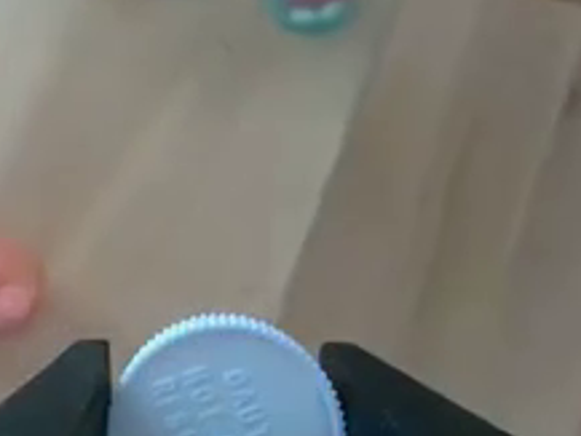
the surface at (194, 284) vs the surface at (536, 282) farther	surface at (536, 282)
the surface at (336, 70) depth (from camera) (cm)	22.4
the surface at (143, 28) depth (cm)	22.6
